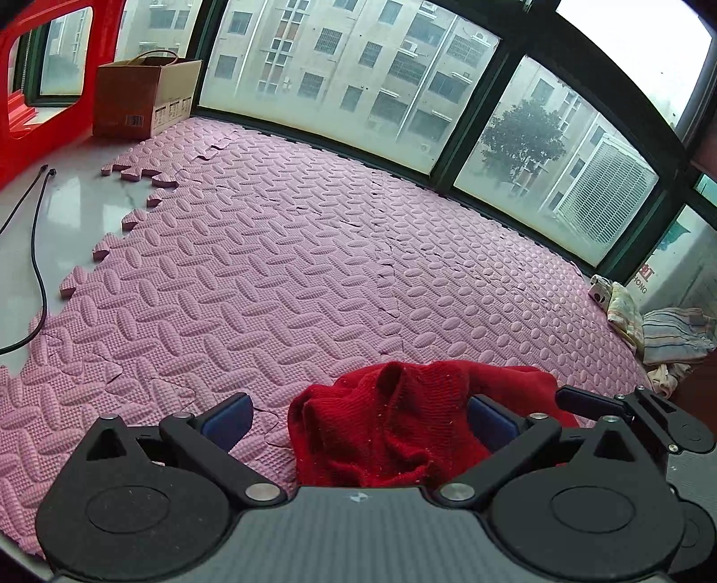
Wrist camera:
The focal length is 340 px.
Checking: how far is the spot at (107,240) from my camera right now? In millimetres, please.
249 millimetres.

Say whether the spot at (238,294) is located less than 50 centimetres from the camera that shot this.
Yes.

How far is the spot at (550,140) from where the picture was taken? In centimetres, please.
60.4 centimetres.

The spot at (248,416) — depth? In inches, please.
5.0 inches.

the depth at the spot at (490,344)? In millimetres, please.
351 millimetres.

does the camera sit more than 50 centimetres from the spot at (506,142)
Yes.

